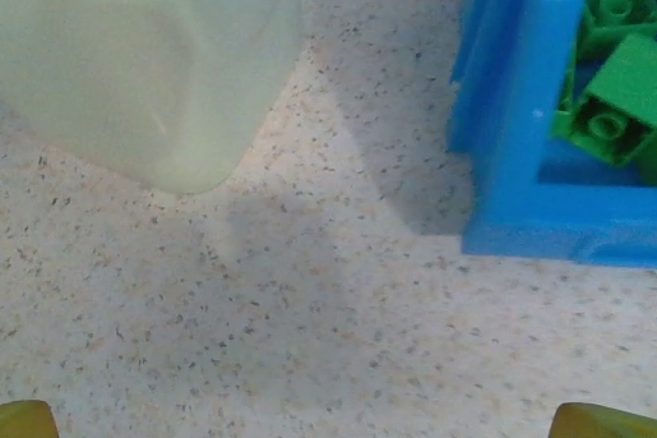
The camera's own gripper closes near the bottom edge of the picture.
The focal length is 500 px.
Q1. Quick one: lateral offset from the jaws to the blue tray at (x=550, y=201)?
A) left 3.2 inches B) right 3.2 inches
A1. B) right 3.2 inches

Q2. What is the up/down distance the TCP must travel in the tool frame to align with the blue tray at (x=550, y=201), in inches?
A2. Up 0.5 inches.

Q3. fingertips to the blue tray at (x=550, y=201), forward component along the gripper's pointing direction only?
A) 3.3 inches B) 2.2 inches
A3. A) 3.3 inches

